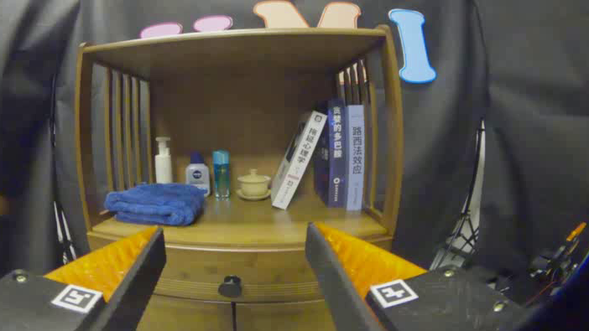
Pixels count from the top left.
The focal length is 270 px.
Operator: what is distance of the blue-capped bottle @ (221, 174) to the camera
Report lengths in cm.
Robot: 66.3 centimeters.
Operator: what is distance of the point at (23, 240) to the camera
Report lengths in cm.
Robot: 50.9 centimeters.
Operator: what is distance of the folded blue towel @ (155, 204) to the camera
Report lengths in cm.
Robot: 45.5 centimeters.
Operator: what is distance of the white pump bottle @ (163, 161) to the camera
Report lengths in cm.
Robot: 65.1 centimeters.
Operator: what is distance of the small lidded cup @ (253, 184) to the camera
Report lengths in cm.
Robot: 65.3 centimeters.
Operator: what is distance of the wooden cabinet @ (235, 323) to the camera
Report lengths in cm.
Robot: 44.6 centimeters.
